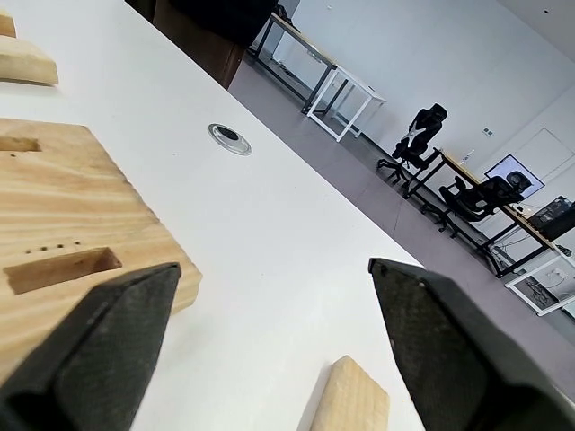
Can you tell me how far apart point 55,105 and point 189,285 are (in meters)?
0.209

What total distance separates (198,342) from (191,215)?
0.103 metres

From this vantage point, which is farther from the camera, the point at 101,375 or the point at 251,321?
the point at 251,321

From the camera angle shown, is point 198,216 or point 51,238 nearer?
point 51,238

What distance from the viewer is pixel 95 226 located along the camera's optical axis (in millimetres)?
132

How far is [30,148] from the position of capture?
5.82 inches

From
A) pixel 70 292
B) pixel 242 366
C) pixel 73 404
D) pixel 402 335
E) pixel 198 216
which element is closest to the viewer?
pixel 73 404

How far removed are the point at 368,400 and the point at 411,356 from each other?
0.363ft

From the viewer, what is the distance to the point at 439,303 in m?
0.063

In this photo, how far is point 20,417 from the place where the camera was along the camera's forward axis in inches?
1.75

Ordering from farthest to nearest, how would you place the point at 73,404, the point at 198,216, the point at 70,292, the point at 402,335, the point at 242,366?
the point at 198,216 → the point at 242,366 → the point at 70,292 → the point at 402,335 → the point at 73,404

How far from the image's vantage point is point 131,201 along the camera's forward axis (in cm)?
15.4

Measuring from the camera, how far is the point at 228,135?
0.355m

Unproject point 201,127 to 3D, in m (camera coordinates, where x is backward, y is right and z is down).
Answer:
(-0.330, -0.101, -0.128)

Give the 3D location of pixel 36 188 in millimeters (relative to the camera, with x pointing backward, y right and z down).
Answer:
(-129, -119, -22)

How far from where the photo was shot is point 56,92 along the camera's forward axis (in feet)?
0.765

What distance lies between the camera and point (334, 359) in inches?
7.67

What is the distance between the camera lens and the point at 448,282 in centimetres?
6.9

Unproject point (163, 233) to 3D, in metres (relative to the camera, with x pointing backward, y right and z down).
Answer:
(-0.150, -0.067, 0.000)

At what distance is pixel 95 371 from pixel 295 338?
0.146 metres

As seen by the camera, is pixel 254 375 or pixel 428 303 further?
pixel 254 375

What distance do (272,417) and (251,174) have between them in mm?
241

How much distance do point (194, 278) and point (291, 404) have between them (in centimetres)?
9.1
